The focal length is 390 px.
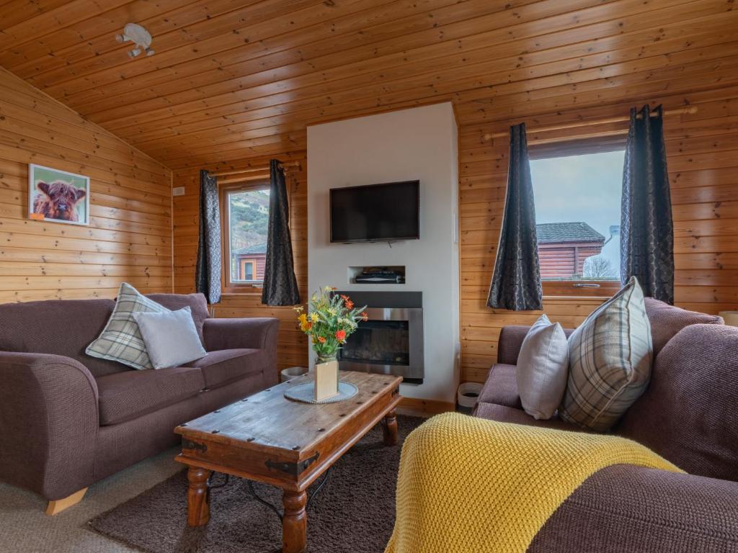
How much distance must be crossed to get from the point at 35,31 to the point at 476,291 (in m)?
3.91

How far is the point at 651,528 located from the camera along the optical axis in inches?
19.8

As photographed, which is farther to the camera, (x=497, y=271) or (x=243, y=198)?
(x=243, y=198)

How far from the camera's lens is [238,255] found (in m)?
4.48

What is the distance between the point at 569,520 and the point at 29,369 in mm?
1927

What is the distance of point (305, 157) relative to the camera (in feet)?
13.2

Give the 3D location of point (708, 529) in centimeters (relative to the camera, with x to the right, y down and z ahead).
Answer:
(42, 32, 48)

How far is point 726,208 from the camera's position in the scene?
2.78m

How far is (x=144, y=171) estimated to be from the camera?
435cm

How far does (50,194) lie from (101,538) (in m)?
3.14

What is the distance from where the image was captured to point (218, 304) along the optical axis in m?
4.38

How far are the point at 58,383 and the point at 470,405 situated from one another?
2.55 meters

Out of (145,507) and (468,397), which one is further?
(468,397)

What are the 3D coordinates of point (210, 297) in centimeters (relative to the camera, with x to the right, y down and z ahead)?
(-173, 22, 423)

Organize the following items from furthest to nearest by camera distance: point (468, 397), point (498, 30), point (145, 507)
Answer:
point (468, 397) → point (498, 30) → point (145, 507)

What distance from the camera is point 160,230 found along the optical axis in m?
4.52

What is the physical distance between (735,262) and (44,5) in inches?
200

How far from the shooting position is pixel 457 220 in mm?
3354

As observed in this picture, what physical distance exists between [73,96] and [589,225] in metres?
4.62

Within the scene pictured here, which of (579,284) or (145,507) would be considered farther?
(579,284)

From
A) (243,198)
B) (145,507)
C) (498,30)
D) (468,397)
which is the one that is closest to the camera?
(145,507)

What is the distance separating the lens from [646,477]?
57cm

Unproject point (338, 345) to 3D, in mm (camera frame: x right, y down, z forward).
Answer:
(-154, 345, 1943)
